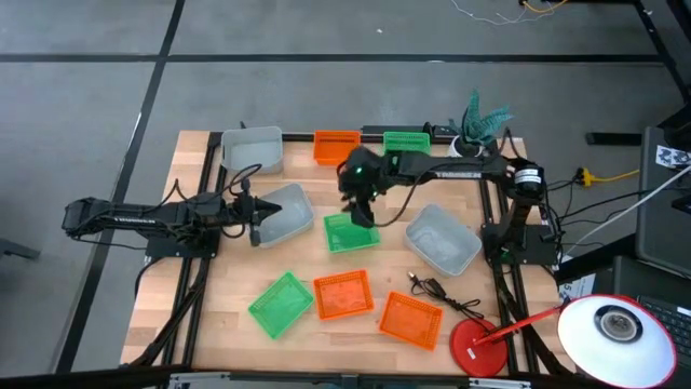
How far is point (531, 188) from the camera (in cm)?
68.4
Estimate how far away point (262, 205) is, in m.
0.929
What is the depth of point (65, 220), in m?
0.816
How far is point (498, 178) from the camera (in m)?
0.685
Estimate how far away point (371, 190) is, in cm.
84.5
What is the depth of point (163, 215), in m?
0.842
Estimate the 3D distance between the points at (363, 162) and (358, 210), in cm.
13.5
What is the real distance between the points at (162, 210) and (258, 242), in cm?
24.6
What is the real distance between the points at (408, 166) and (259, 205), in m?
0.418
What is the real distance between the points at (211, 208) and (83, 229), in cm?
31.5
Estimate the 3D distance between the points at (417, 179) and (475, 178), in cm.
12.0
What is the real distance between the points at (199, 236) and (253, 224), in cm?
15.3
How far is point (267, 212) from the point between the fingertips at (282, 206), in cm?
4.9
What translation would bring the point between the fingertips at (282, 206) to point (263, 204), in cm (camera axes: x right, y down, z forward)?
-4.5, -0.7, -2.7
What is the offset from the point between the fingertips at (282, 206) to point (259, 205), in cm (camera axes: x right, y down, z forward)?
-5.5, -0.4, -3.5
